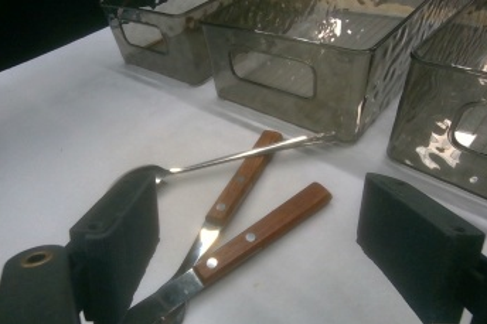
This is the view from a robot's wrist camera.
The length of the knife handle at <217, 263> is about 9.6 cm.
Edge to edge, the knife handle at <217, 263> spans 1.4 cm.
